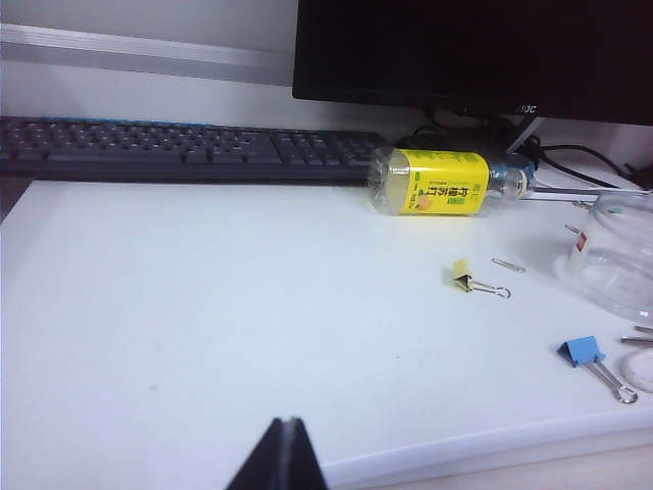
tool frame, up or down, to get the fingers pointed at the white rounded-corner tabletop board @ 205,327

In the tool frame, pointing straight at the white rounded-corner tabletop board @ 205,327 requires the gripper to move down.

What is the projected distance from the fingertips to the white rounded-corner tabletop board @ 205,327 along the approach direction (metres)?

I'd say 0.16 metres.

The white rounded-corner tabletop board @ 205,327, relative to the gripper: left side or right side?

My answer: left.

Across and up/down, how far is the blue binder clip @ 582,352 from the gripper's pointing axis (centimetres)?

The in-plane displacement from the gripper axis to the blue binder clip @ 582,352 amounts to 17 centimetres right and 13 centimetres down.

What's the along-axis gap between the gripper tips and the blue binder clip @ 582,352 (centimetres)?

17 centimetres along the approach axis.

